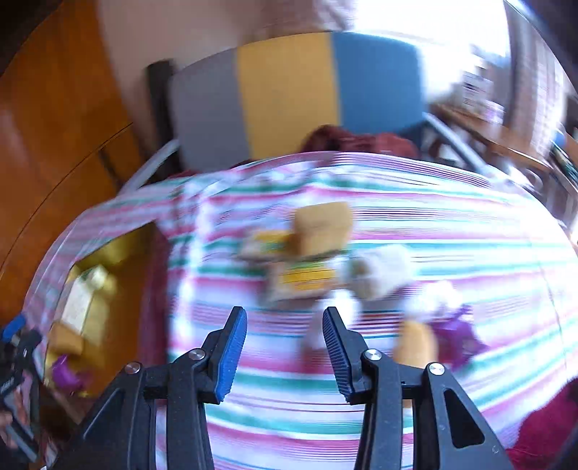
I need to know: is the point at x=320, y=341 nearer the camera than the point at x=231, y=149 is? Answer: Yes.
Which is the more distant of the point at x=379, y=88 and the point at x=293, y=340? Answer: The point at x=379, y=88.
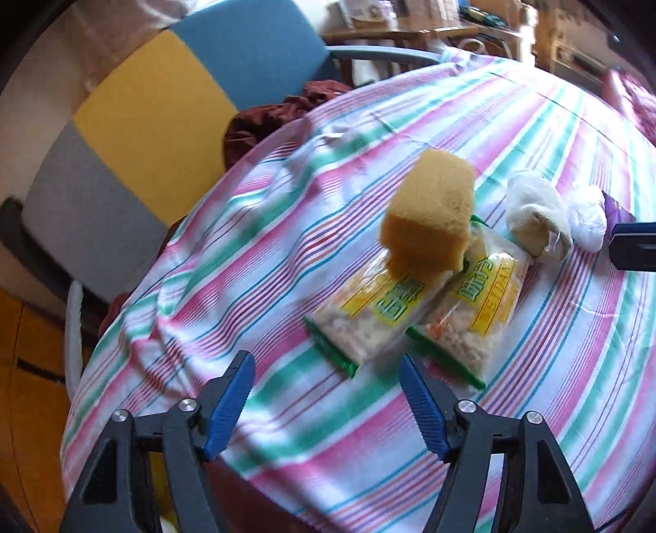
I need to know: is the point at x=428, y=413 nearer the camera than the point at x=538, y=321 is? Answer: Yes.
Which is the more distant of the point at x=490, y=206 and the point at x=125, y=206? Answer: The point at x=125, y=206.
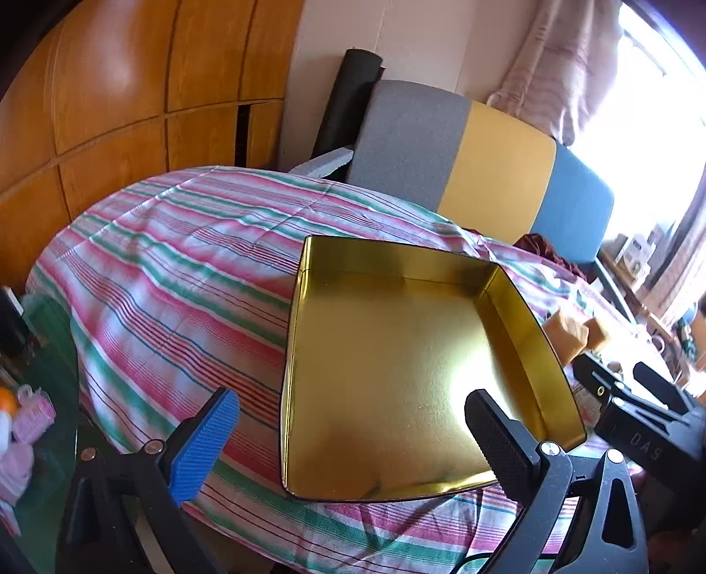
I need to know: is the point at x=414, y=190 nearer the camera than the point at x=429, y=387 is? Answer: No.
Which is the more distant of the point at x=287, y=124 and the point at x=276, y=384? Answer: The point at x=287, y=124.
